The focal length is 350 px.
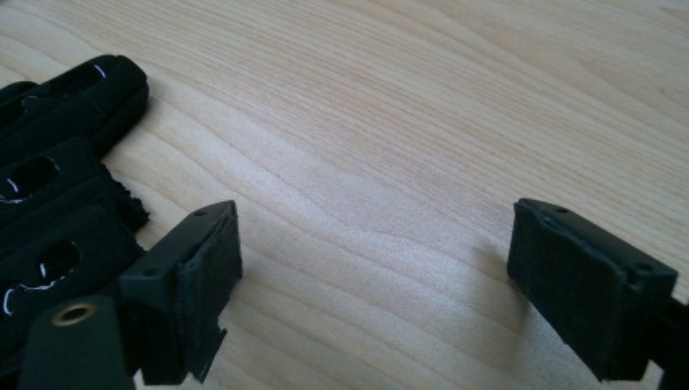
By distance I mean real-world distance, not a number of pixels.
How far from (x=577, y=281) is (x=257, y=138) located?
0.104 m

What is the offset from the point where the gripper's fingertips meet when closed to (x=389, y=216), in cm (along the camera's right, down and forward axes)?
(0.6, 0.1, 0.0)

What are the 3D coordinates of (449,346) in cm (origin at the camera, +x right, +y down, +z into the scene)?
(2.8, 4.1, 9.4)

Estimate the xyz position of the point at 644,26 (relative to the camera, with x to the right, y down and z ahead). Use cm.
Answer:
(13.7, -7.7, 16.0)

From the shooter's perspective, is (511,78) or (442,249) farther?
(511,78)

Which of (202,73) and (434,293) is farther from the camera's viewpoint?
(202,73)

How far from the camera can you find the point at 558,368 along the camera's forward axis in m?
0.092

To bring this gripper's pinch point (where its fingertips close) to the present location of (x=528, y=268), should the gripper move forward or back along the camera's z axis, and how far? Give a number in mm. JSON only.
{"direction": "back", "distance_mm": 31}

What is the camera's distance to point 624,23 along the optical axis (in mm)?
161

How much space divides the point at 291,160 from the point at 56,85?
3.34 inches

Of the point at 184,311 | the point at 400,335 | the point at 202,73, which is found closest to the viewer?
the point at 184,311

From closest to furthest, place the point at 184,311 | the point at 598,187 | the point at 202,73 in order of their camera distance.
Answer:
1. the point at 184,311
2. the point at 598,187
3. the point at 202,73

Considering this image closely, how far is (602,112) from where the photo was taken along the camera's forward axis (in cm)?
13.5

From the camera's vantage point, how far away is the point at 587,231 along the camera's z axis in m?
0.070

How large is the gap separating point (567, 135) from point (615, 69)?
0.154 ft

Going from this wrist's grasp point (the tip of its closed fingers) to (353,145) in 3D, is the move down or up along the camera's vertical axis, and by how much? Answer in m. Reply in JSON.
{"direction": "up", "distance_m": 0.024}

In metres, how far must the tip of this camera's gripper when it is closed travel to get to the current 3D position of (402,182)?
0.016

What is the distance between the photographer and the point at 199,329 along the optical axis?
64mm

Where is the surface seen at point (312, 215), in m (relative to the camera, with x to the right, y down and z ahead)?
(-0.010, 0.007, 0.113)

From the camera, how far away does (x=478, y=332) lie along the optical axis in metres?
0.096

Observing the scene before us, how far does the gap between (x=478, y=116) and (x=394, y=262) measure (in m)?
0.068

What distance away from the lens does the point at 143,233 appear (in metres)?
0.109

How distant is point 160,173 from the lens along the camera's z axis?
12.0 cm

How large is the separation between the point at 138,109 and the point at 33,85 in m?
0.039

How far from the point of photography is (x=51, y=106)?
0.380ft

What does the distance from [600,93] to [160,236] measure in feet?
0.561

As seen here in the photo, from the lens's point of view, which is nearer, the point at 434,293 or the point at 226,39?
the point at 434,293
